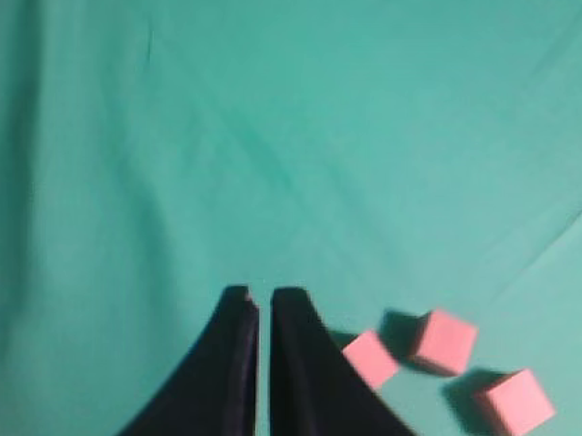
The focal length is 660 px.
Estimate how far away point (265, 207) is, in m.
0.50
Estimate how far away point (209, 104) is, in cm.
53.9
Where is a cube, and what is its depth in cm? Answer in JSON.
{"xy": [444, 346], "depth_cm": 44.0}
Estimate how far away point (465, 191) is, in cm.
51.7
